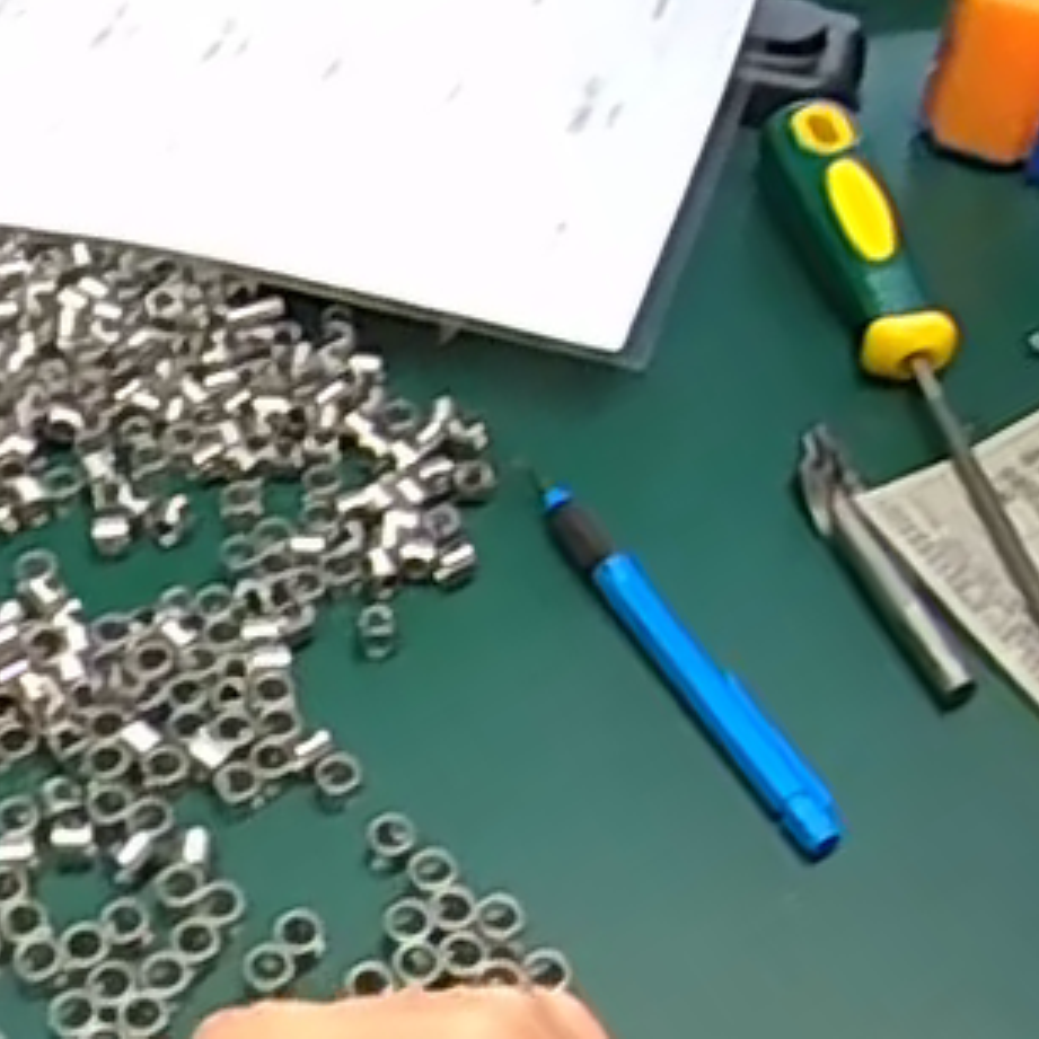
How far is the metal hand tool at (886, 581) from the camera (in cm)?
47.2
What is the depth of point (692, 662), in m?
0.444
